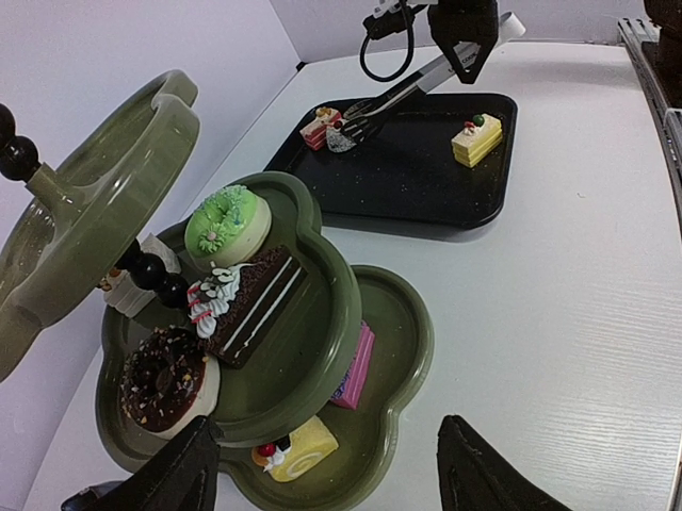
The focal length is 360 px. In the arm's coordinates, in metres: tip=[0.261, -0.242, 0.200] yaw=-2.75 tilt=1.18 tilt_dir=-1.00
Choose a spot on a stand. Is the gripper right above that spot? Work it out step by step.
Stand: pixel (321, 287)
Going straight down, the gripper lands at: (430, 476)
Offset right in the image ≈ -0.031 m
Offset up in the image ≈ 0.097 m
Image right, in the arm's axes = (cos(yaw), sin(yaw)) = (cos(-2.75), sin(-2.75)) = (-0.924, -0.382)
Image up, in the arm's axes = (-sin(yaw), cos(yaw)) = (0.382, -0.924)
Move = offset right × image right + offset up × image up = -0.031 × (-0.924, -0.382) + 0.097 × (0.382, -0.924) = (0.066, -0.078) m
New position = tip + move = (0.261, -0.242) + (0.066, -0.078) = (0.327, -0.320) m
Distance to move = √(0.066² + (-0.078)²) = 0.102 m
Lined up (within 0.02 m)? 0.102 ≥ 0.02, so no
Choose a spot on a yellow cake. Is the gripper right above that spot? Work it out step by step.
Yellow cake: pixel (475, 141)
Going straight down, the gripper lands at: (430, 476)
Offset right in the image ≈ 0.111 m
Offset up in the image ≈ 0.323 m
Image right, in the arm's axes = (cos(yaw), sin(yaw)) = (cos(-2.75), sin(-2.75)) = (-0.924, -0.382)
Image up, in the arm's axes = (-sin(yaw), cos(yaw)) = (0.382, -0.924)
Move = offset right × image right + offset up × image up = 0.111 × (-0.924, -0.382) + 0.323 × (0.382, -0.924) = (0.021, -0.341) m
New position = tip + move = (0.261, -0.242) + (0.021, -0.341) = (0.282, -0.583) m
Distance to move = √(0.021² + (-0.341)²) = 0.342 m
Lined up (within 0.02 m)? 0.342 ≥ 0.02, so no
